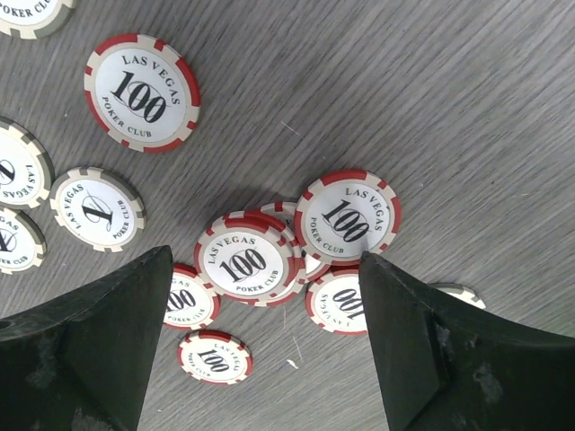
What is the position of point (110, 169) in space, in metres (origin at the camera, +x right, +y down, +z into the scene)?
(-0.069, -0.018, 0.148)

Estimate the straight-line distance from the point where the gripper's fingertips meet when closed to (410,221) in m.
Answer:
0.059

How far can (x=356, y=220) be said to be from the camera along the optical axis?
0.483 feet

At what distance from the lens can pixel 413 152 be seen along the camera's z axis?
13.7cm

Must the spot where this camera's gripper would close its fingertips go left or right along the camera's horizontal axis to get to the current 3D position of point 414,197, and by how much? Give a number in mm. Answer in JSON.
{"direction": "right", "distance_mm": 57}

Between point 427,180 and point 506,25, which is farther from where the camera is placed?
point 427,180

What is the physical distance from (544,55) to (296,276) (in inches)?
4.38

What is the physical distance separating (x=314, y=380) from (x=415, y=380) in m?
0.126

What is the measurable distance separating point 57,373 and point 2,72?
0.115 metres

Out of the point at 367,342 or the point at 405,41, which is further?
the point at 367,342

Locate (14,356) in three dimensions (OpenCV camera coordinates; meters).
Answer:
(-0.043, 0.022, 0.058)

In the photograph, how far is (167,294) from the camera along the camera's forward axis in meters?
0.146

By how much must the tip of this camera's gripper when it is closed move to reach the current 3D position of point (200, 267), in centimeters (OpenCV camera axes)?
(-2.5, 0.3, 0.5)

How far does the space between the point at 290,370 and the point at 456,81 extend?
0.157m

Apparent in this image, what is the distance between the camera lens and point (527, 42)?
117 mm

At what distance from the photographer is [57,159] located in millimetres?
148

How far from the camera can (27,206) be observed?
157 mm

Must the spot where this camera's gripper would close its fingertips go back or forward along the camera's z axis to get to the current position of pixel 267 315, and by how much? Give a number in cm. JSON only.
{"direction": "forward", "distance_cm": 3.5}

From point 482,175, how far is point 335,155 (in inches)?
2.05

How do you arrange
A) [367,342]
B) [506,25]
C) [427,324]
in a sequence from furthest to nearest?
1. [367,342]
2. [506,25]
3. [427,324]

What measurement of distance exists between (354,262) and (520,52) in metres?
0.090

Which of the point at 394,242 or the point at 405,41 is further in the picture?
the point at 394,242

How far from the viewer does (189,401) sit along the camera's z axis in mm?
227

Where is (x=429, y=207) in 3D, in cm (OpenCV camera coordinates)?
(5.3, -0.3, 14.8)

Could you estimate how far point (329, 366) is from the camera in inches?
7.91

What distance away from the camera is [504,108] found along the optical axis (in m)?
0.127

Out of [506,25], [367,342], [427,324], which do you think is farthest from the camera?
[367,342]
